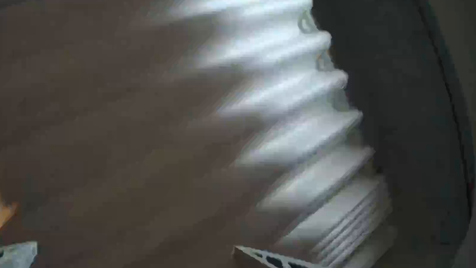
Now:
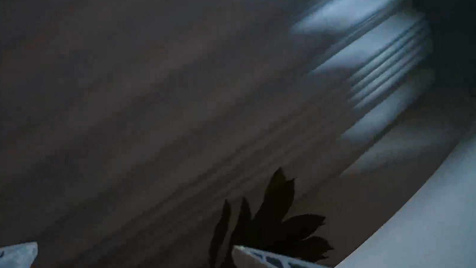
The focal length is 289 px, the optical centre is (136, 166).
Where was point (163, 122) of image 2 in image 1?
out of view
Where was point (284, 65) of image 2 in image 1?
[246, 244]
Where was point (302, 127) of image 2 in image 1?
out of view
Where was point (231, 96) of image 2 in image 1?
out of view
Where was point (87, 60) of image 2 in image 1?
[59, 244]
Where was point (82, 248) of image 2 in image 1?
out of view
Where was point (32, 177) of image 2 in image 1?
out of view
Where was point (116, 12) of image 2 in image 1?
[90, 202]
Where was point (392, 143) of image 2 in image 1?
out of view
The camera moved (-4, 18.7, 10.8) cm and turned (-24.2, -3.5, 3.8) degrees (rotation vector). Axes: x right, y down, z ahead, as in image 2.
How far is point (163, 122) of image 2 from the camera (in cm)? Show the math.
Same point in image 1: out of view, so can't triangulate
Estimated depth ≈ 102.7 cm
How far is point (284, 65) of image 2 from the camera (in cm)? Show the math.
Same point in image 1: (246, 244)
Lens distortion: too large to triangulate
Estimated depth ≈ 110.8 cm
